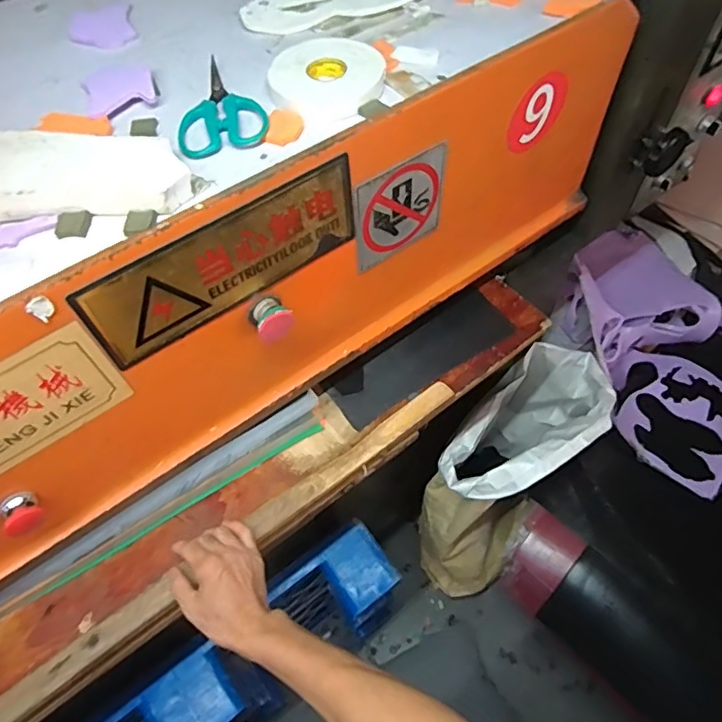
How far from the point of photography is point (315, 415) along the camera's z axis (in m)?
0.767

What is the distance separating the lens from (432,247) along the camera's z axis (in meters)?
0.752

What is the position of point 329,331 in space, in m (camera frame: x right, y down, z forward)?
(-0.041, -0.038, 0.704)

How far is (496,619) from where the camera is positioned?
144.1 centimetres

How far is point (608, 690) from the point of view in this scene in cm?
133.6

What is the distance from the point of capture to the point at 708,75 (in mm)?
842

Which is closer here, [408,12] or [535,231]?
[408,12]

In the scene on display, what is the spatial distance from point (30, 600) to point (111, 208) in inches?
19.32

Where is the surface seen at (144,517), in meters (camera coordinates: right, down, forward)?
(-0.271, 0.196, 0.690)

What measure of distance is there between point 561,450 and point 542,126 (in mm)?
557

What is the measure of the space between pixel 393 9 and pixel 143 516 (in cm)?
68.2

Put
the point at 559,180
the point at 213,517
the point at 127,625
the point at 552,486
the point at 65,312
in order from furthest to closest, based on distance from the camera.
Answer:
1. the point at 552,486
2. the point at 559,180
3. the point at 213,517
4. the point at 127,625
5. the point at 65,312

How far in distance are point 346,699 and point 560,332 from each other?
1.094m

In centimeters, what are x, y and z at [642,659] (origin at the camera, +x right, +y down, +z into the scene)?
(63.5, 67.2, 124.2)

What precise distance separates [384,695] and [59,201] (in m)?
0.507

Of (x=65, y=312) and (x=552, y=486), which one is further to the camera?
(x=552, y=486)

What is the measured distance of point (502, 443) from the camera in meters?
1.503

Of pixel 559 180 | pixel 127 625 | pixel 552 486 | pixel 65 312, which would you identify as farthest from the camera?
pixel 552 486

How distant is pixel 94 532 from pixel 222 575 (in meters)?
0.185

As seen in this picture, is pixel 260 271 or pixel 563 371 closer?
pixel 260 271

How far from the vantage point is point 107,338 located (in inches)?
19.27

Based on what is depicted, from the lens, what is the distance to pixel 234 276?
0.534m

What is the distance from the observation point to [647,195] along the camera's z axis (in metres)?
1.000
